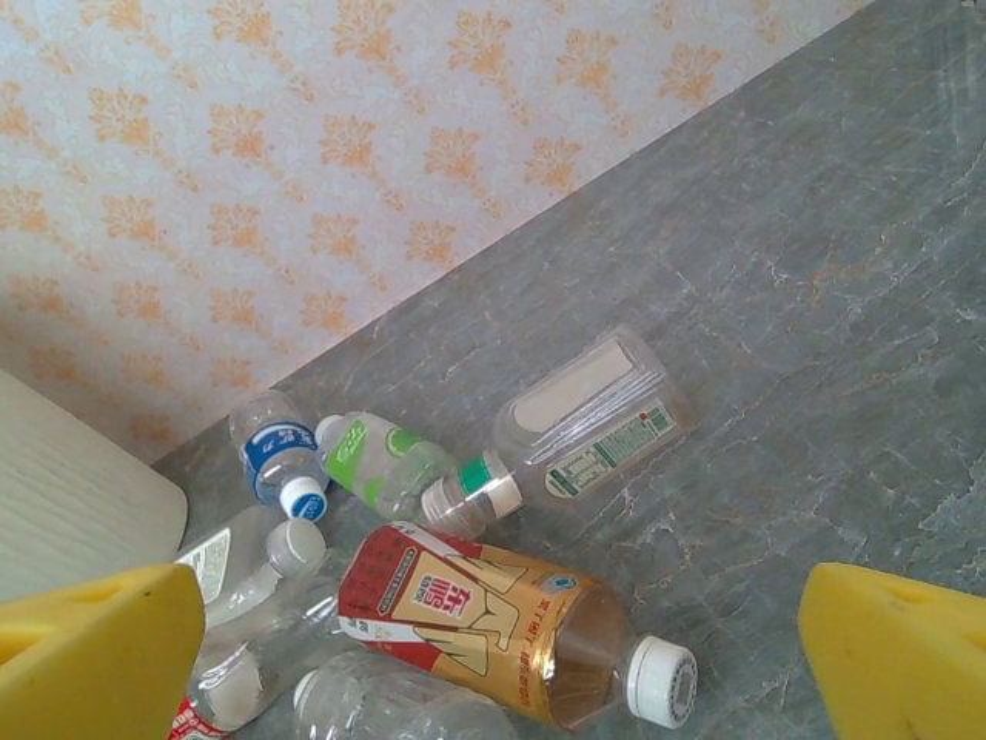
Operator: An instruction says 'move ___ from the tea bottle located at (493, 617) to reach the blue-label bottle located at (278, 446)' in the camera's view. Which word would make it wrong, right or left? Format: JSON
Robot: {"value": "right"}
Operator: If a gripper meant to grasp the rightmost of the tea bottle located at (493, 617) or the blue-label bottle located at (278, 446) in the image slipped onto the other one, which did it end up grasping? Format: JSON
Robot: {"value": "the blue-label bottle"}
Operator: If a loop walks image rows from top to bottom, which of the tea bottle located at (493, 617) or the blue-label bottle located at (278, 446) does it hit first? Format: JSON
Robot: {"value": "the blue-label bottle"}
